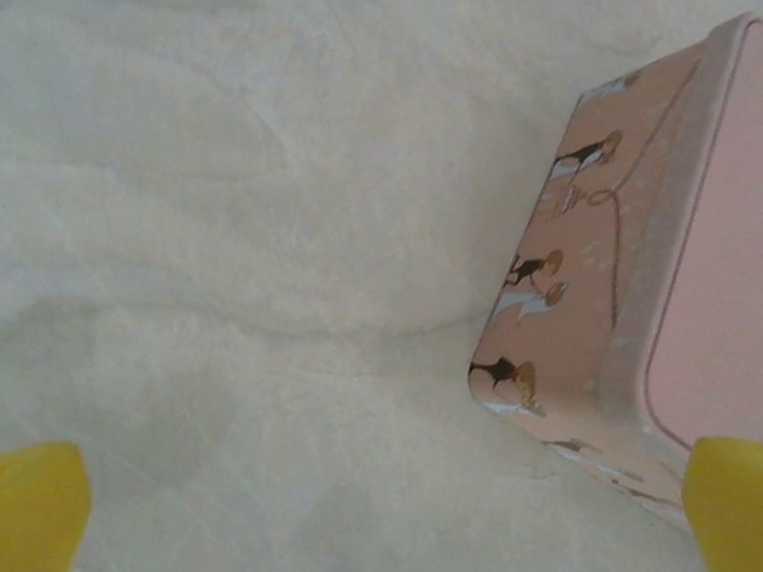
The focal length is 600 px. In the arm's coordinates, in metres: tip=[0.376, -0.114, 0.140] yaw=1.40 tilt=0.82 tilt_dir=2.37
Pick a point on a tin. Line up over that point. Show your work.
Tin: at (707, 275)
Where the gripper would land: (193, 415)
Error right in the picture ≈ 0.143 m
Error up in the picture ≈ 0.044 m
Picture right, in the arm's axes = (cos(yaw), sin(yaw)) = (cos(1.40), sin(1.40)) = (0.170, 0.985)
Picture up, in the arm's axes = (-sin(yaw), cos(yaw)) = (-0.985, 0.170)
Move = error right × picture right + error up × picture up = 0.143 × (0.170, 0.985) + 0.044 × (-0.985, 0.170) = (-0.019, 0.148) m
Target = tip + move = (0.376, -0.114) + (-0.019, 0.148) = (0.357, 0.034) m
Distance to move = √((-0.019)² + 0.148²) = 0.149 m
Lined up to begin with (within 0.02 m)? 0.149 ≥ 0.02, so no
